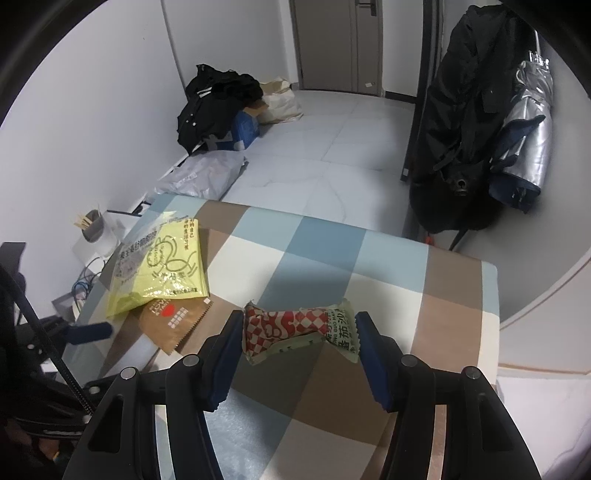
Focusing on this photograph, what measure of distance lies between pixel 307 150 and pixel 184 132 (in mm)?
616

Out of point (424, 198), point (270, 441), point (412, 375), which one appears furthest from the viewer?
point (424, 198)

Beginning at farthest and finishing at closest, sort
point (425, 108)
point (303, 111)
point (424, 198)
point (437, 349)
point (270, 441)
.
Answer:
point (303, 111), point (424, 198), point (425, 108), point (437, 349), point (270, 441)

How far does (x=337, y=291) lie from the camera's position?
17.7cm

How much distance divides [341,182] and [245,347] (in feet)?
2.96

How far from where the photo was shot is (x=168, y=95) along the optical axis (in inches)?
30.80

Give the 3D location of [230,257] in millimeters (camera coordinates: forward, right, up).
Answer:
(206, -66, -1)

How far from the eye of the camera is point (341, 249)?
19.8cm

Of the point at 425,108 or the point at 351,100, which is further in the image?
the point at 351,100

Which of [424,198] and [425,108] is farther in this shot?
[424,198]

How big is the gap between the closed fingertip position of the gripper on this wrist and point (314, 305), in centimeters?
4.4

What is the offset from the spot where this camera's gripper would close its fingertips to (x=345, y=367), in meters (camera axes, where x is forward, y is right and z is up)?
(0.014, 0.030, -0.041)

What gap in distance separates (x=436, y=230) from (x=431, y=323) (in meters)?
0.28

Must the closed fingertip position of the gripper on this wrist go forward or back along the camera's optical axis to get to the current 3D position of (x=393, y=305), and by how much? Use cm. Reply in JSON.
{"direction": "forward", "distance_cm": 3.5}

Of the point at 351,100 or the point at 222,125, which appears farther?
the point at 351,100

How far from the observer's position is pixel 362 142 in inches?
43.86

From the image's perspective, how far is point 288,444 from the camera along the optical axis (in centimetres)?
11.5

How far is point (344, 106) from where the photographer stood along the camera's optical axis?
150.4cm

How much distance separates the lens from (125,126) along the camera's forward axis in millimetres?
654

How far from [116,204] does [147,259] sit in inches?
36.41

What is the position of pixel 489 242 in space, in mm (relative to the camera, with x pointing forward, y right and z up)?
(295, 326, 23)

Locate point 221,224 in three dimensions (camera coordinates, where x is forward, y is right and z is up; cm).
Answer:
(23.1, -8.6, 3.4)

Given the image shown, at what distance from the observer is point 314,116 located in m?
1.38

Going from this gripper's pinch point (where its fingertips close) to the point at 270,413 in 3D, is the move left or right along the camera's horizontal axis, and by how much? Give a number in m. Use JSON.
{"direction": "left", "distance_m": 0.022}

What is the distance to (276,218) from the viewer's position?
0.23m

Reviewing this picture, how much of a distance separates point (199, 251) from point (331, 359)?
0.14 m

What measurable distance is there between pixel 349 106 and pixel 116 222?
174.2 cm
